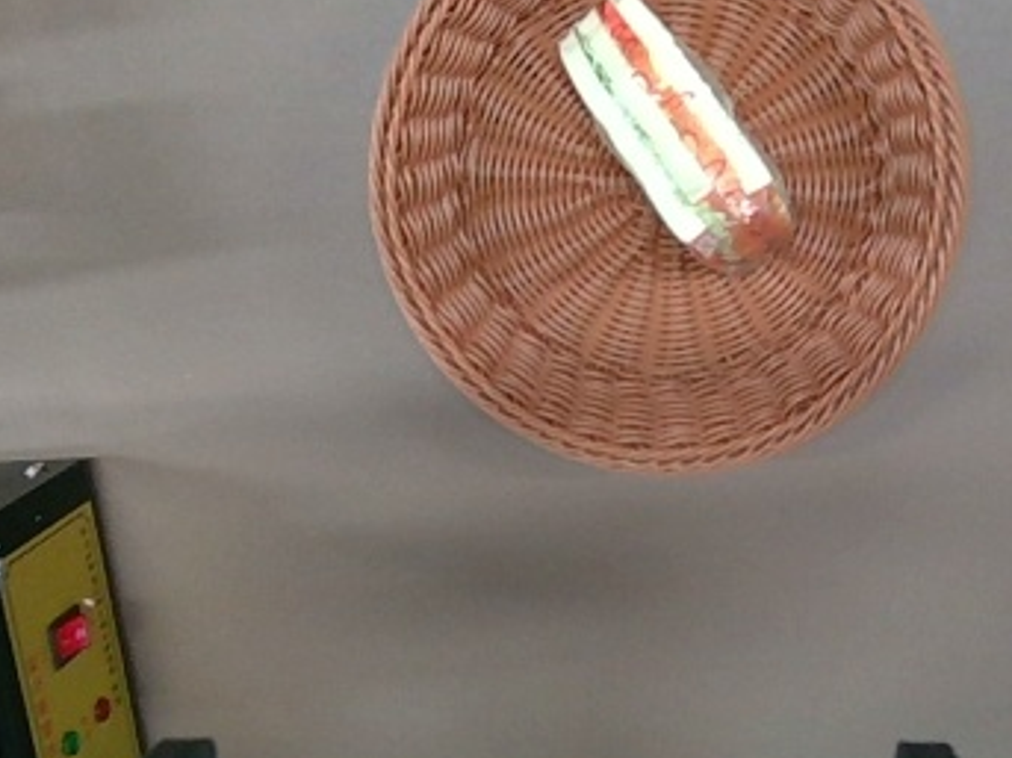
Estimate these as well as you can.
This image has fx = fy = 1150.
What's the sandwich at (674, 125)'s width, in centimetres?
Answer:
I'd estimate 5.2 centimetres.
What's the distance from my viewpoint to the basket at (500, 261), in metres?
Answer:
I'd estimate 0.614 metres.
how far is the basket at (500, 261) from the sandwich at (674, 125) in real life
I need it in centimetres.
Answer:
Around 14.9 centimetres, point to point.
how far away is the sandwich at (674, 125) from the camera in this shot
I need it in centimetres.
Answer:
Depth: 50.6 centimetres.
